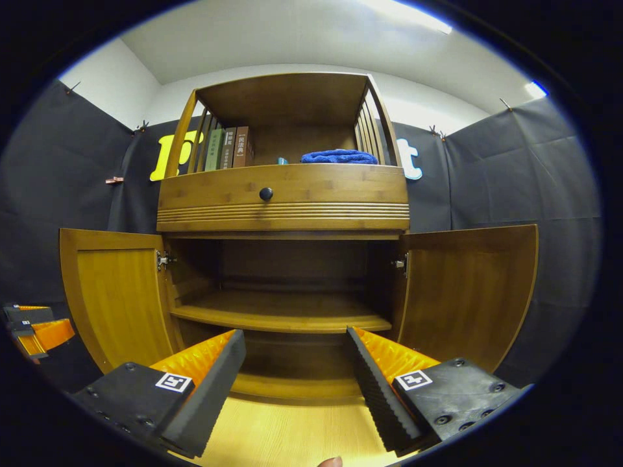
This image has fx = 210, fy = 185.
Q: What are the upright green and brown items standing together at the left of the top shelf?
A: Books
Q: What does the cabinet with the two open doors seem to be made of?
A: It seems to be made of wood.
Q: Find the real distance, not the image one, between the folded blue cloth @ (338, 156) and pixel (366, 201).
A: 183 millimeters
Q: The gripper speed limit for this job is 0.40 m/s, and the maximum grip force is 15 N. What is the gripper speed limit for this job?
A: 0.40 m/s
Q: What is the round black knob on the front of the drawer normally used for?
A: It is used to pull the drawer open and push it shut.
